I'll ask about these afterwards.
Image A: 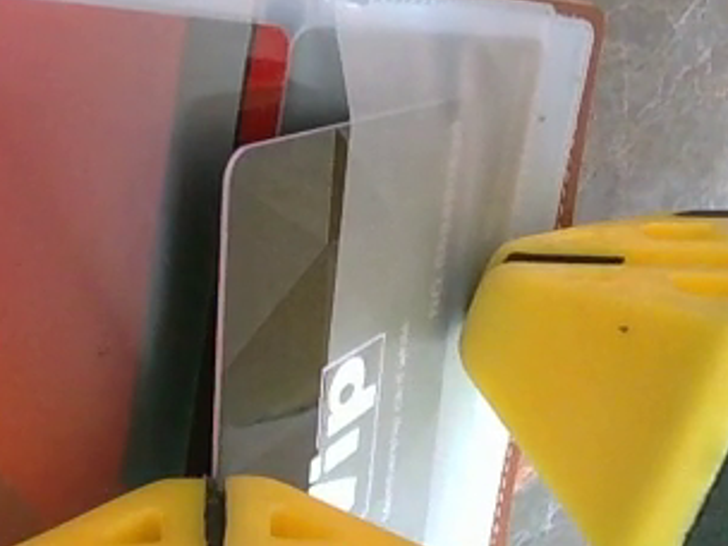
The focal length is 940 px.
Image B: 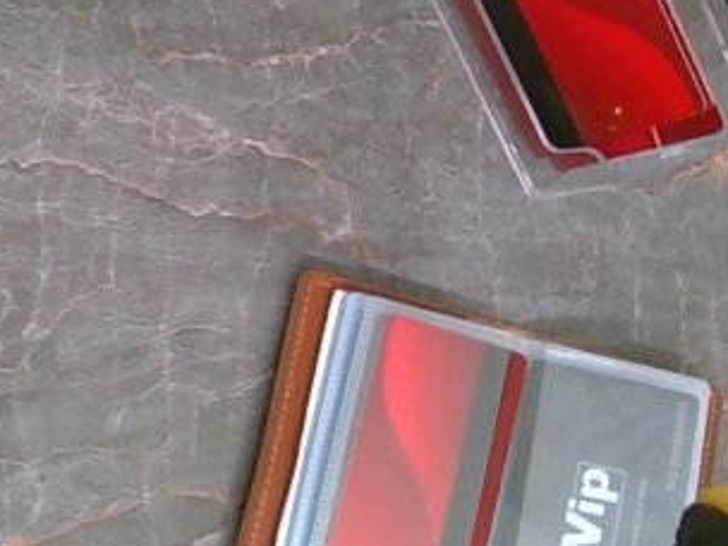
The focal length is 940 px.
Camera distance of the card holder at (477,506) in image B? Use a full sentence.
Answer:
Measured from the camera, the card holder at (477,506) in image B is 29.1 cm away.
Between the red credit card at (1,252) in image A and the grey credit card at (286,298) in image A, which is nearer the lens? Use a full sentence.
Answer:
Depth-wise, of the grey credit card at (286,298) in image A and the red credit card at (1,252) in image A, the nearer is the red credit card.
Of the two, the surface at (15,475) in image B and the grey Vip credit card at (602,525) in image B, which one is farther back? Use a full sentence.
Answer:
Given the surface at (15,475) in image B and the grey Vip credit card at (602,525) in image B, the farther one from the lens is the grey Vip credit card at (602,525) in image B.
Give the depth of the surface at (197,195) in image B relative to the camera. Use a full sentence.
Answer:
The surface at (197,195) in image B has a depth from the camera of 25.6 cm.
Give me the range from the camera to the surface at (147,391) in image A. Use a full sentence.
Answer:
From where the picture was taken, the surface at (147,391) in image A is about 9.6 cm away.
